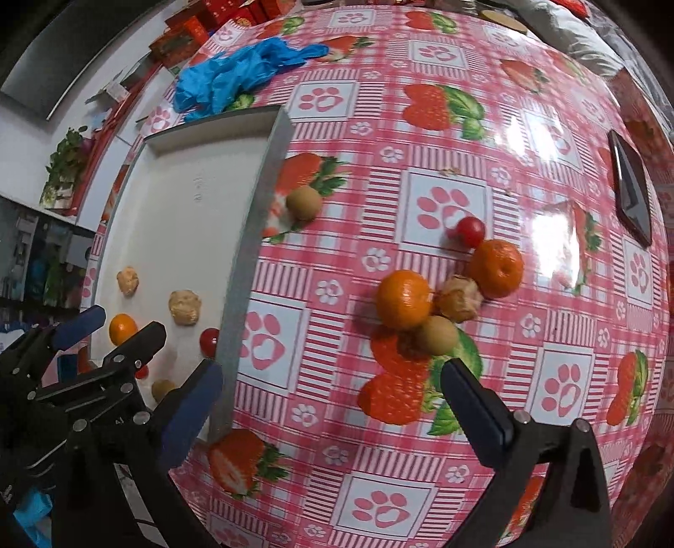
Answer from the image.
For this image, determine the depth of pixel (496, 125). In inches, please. 7 in
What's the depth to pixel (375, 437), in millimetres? 166 mm
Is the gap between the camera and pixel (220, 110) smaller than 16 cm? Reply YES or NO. NO
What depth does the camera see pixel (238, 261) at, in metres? 0.18 m
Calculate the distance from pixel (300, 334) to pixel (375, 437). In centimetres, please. 10 cm
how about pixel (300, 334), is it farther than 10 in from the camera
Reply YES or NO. NO
